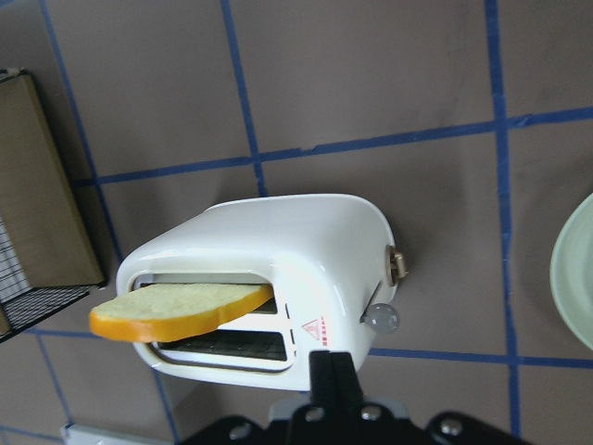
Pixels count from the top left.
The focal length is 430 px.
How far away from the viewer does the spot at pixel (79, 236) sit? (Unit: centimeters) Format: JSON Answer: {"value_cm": 58.9}
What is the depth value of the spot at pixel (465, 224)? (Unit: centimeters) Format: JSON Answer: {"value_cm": 41.5}
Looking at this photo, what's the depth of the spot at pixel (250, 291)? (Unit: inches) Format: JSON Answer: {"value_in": 12.6}
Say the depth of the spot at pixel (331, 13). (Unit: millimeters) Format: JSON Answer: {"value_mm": 400}
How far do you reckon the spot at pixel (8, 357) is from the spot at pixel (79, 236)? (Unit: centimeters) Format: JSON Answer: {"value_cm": 37.6}
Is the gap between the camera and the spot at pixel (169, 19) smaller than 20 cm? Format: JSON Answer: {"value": false}
